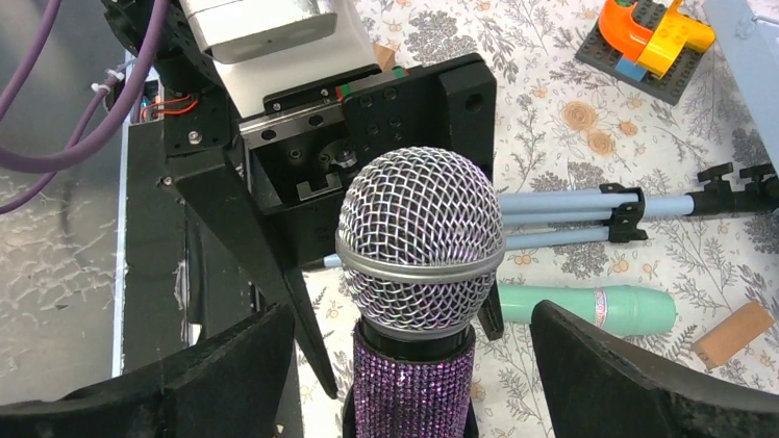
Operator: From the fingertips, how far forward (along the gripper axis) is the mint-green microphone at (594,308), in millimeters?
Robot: 133 millimeters
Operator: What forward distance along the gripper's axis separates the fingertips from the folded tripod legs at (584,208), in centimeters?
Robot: 22.1 centimeters
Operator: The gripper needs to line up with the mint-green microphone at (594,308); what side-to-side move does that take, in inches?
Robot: right by 6.2 inches
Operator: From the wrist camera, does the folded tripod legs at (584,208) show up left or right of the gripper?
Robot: right
